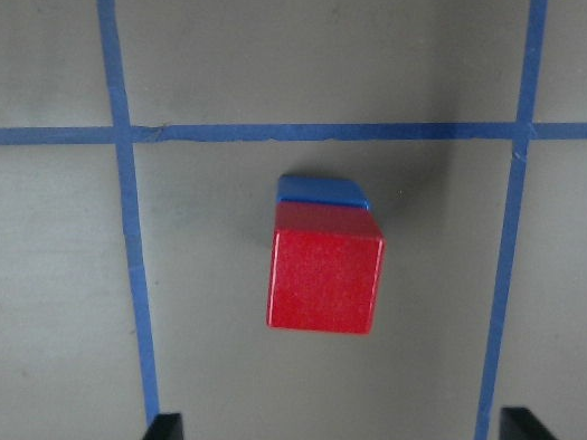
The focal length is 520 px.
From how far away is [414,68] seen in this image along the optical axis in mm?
298

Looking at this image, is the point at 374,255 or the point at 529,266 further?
the point at 529,266

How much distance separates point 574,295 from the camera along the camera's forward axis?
0.342 meters

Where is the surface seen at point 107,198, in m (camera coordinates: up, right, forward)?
(0.013, -0.113, 0.317)

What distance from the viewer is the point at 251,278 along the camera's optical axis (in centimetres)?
33.5

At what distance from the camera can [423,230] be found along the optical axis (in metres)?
0.327

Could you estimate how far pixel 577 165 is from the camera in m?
0.316

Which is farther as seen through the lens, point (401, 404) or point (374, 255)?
point (401, 404)

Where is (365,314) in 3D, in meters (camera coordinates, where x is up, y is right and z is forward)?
(-0.043, 0.033, 0.236)

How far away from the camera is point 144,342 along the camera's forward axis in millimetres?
347

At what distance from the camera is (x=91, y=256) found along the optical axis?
0.328 metres

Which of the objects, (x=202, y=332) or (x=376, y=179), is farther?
(x=202, y=332)

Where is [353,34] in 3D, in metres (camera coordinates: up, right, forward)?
(0.104, 0.034, 0.292)

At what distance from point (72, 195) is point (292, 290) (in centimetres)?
16.4

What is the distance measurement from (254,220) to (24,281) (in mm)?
153

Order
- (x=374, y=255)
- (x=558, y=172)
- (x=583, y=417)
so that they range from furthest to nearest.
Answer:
(x=583, y=417) → (x=558, y=172) → (x=374, y=255)

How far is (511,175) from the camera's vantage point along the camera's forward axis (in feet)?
1.040

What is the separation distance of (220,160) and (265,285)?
0.086 metres

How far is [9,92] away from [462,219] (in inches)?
10.98

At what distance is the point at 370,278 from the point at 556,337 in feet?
0.647

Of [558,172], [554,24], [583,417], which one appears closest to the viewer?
[554,24]

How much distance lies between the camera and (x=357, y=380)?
35.9 centimetres
